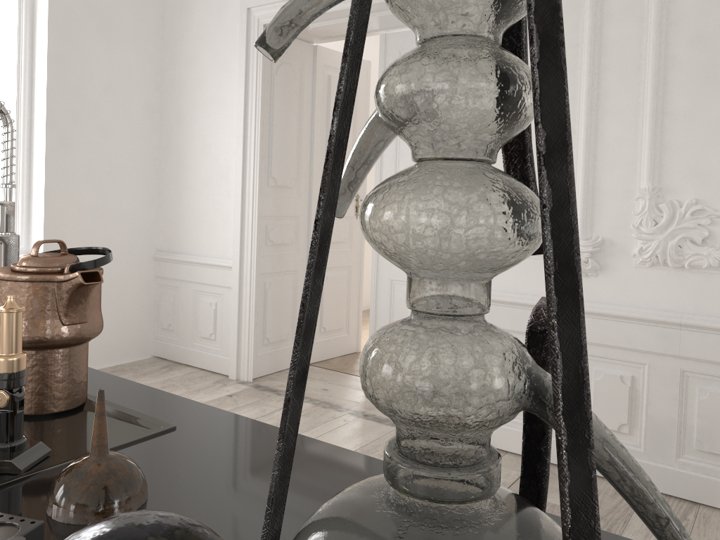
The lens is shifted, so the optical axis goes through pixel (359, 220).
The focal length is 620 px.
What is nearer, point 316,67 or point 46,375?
point 46,375

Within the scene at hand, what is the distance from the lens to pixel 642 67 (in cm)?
281

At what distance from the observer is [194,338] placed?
14.9 feet

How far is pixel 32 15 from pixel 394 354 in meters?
4.61

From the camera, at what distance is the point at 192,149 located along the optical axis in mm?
4566

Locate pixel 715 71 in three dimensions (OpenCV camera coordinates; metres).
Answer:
(1.51, -0.63, 2.65)

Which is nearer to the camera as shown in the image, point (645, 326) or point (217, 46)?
point (645, 326)

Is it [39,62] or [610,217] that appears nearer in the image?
[610,217]

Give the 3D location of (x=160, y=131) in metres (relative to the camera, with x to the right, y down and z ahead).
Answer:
(-1.53, -0.68, 4.77)

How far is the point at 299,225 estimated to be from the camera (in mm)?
4611

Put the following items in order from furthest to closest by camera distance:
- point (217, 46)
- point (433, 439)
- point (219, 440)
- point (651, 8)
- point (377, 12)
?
point (217, 46) → point (377, 12) → point (651, 8) → point (219, 440) → point (433, 439)

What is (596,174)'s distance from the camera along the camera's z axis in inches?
115

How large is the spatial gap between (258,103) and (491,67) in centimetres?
400

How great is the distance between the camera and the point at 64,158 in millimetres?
4156

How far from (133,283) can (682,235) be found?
3.67 meters

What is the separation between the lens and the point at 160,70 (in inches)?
187

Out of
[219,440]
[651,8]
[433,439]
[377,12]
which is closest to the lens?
[433,439]

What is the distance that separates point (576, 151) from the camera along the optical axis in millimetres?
2980

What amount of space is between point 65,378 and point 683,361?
2.57m

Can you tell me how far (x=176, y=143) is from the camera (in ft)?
15.3

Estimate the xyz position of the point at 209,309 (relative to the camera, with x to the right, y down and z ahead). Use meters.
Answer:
(-1.08, 0.64, 4.44)

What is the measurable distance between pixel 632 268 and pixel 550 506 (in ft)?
3.62

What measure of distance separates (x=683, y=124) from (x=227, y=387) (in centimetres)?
307
